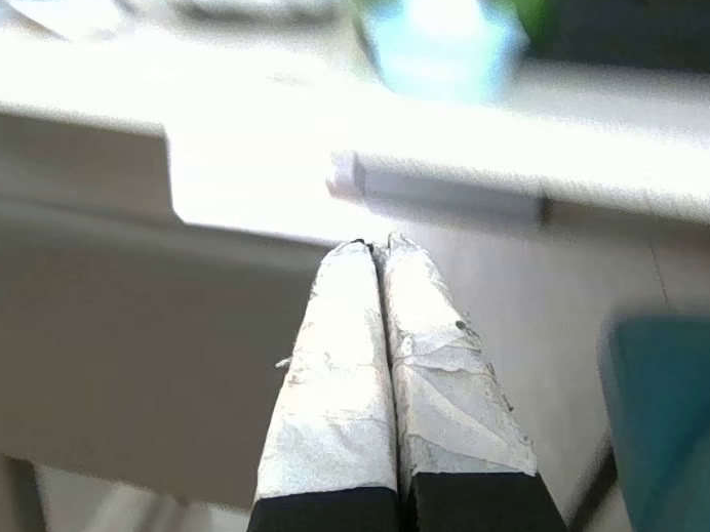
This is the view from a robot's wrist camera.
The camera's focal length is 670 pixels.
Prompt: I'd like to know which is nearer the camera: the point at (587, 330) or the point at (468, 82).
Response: the point at (468, 82)

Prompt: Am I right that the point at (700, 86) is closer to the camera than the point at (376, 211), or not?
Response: yes

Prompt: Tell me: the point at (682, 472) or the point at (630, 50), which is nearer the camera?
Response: the point at (682, 472)

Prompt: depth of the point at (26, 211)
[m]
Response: 0.426 metres

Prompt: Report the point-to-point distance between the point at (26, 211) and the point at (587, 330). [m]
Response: 1.616 metres

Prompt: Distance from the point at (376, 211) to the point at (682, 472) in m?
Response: 1.922 metres

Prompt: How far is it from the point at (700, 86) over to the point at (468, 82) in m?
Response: 0.204 metres

